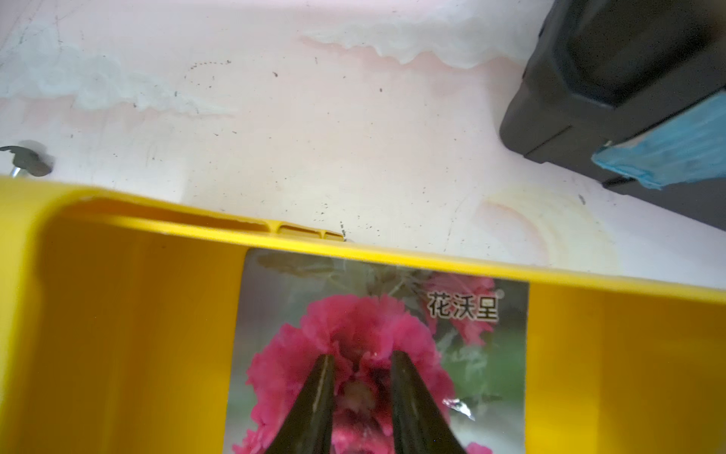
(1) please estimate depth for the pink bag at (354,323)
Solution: 3.8 in
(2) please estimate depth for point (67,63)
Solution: 13.1 in
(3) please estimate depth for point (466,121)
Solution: 9.9 in
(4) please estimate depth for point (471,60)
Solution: 10.0 in
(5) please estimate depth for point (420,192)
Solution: 9.9 in
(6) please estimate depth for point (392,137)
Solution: 10.3 in
